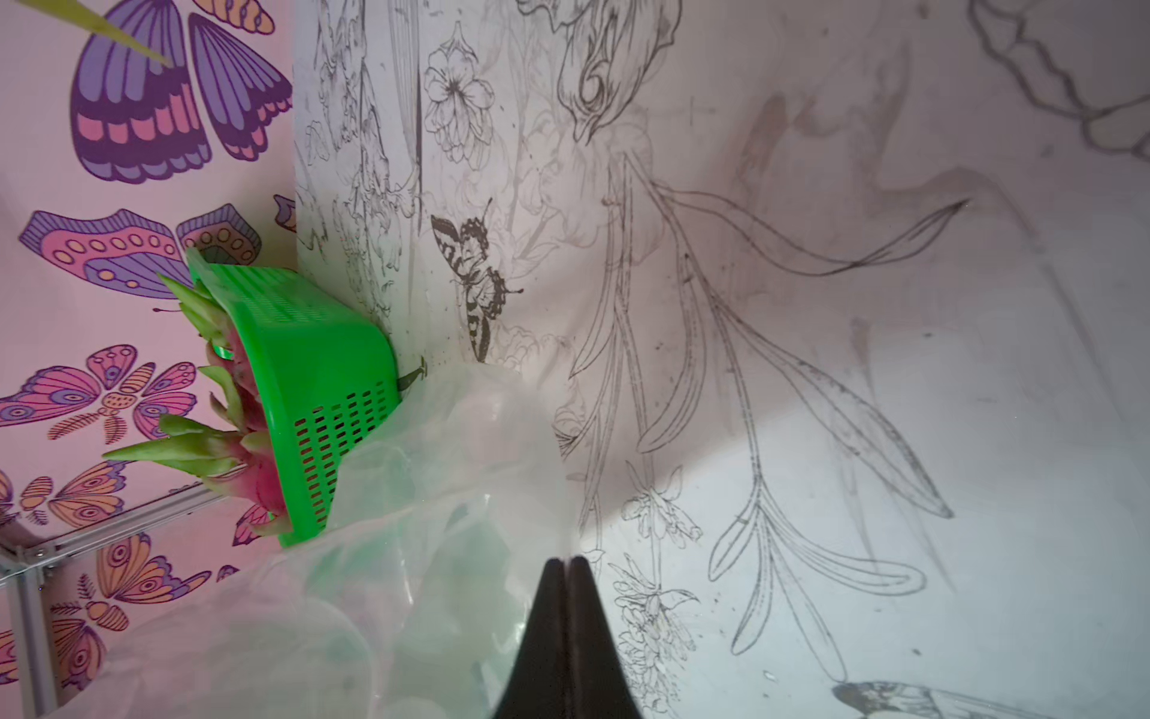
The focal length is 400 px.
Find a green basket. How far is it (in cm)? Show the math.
Location: (321, 358)
Edge pixels: (259, 390), (390, 346)
Size in the image = √((390 - 259)² + (390 - 346)²) = 138 px
Real size ≈ 9.9 cm
Distance from the camera = focal length · real size / size in the image = 400 · 9.9 / 138 = 28.7 cm
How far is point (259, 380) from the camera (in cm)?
24.8
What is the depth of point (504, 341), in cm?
22.4
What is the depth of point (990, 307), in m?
0.088
